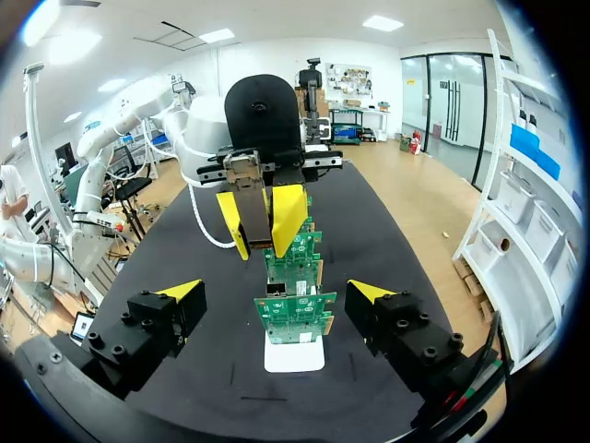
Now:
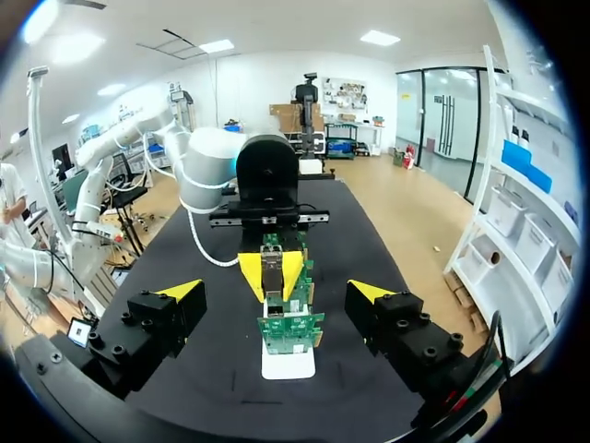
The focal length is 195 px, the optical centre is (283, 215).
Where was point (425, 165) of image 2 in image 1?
[432, 151]
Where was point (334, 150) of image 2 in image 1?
[340, 136]
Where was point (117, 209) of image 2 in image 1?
[121, 202]
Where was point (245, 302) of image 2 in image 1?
[248, 286]
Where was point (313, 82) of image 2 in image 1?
[317, 67]
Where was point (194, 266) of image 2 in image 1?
[195, 249]
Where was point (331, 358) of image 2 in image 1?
[342, 347]
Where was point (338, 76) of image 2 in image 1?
[342, 61]
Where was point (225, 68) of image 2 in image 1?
[226, 58]
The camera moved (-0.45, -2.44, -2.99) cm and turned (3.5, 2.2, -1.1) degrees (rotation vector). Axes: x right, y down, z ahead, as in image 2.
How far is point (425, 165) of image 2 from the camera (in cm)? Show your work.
Match in image 1: (432, 151)
Lens distortion: too large to triangulate
Depth ≈ 331.1 cm
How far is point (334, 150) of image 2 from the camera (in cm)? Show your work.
Match in image 1: (340, 136)
Lens distortion: too large to triangulate
Depth ≈ 370.7 cm
